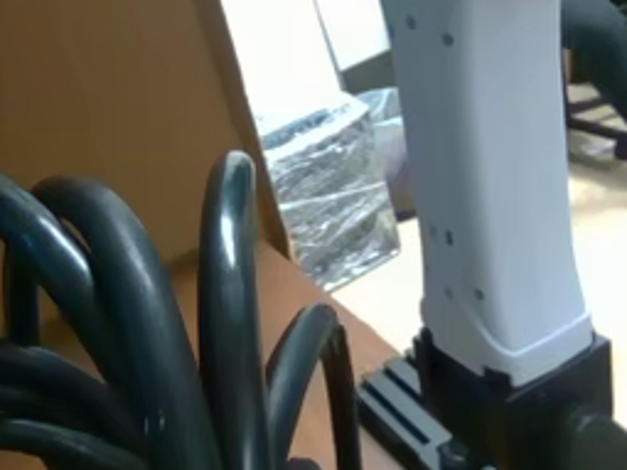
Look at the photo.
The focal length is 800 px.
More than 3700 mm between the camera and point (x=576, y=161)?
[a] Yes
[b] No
[b] No
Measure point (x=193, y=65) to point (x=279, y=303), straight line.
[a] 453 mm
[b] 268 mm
[b] 268 mm
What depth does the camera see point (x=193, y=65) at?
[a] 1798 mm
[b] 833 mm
[b] 833 mm
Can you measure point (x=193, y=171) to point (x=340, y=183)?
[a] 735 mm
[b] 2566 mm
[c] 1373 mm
[c] 1373 mm
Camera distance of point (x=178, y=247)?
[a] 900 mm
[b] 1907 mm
[a] 900 mm
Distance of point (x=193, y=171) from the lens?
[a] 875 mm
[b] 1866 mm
[a] 875 mm
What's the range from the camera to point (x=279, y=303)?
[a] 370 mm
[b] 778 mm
[b] 778 mm
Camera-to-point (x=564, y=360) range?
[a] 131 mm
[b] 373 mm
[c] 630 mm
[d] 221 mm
[b] 373 mm
